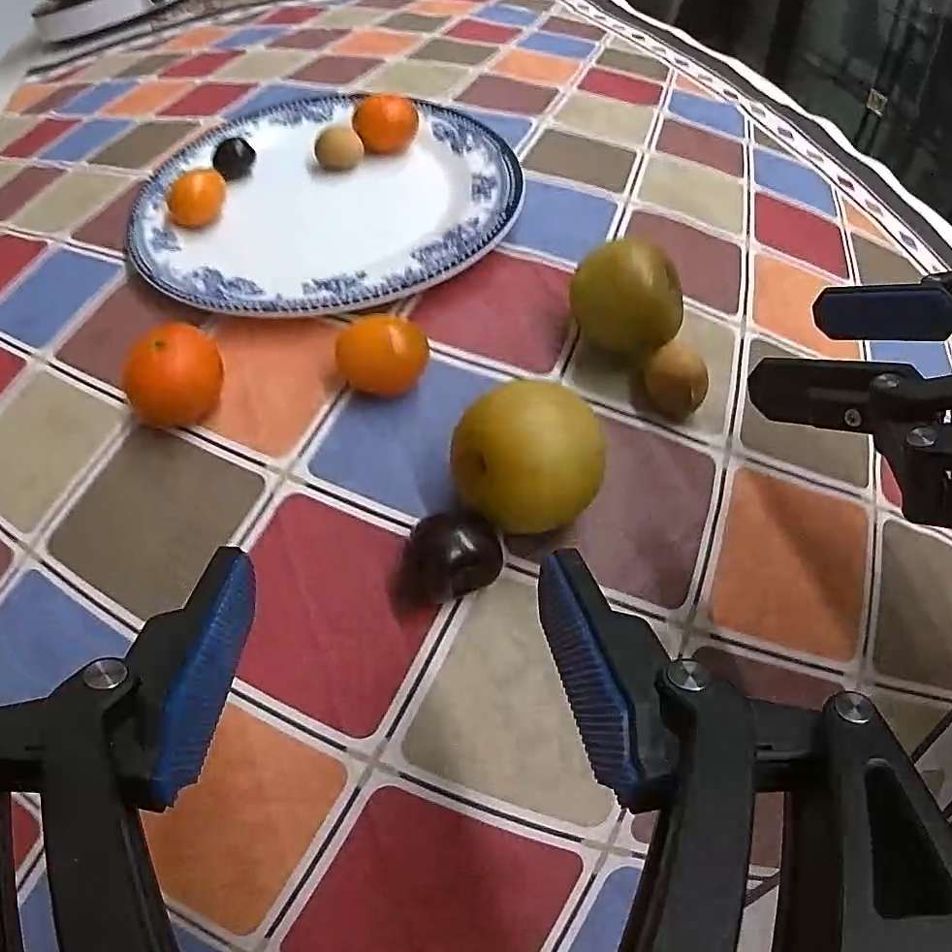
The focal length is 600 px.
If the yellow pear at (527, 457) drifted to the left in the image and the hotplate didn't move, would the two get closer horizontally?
Yes
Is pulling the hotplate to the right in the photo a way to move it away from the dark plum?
No
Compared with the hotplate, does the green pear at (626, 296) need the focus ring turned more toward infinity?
No
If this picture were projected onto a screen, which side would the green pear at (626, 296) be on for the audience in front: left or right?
Right
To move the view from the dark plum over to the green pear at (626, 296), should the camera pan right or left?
Right
